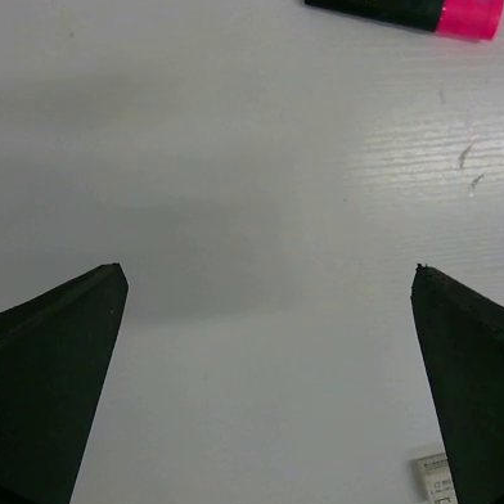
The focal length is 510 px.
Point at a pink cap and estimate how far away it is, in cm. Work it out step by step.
Location: (471, 10)
Endpoints: (442, 6), (500, 18)
Size in pixels = √((500 - 442)² + (18 - 6)²) = 59 px
Real size ≈ 3.2 cm
Depth = focal length · real size / size in pixels = 510 · 3.2 / 59 = 27.7 cm
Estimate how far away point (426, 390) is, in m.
0.309
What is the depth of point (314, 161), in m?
0.289
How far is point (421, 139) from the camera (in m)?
0.288
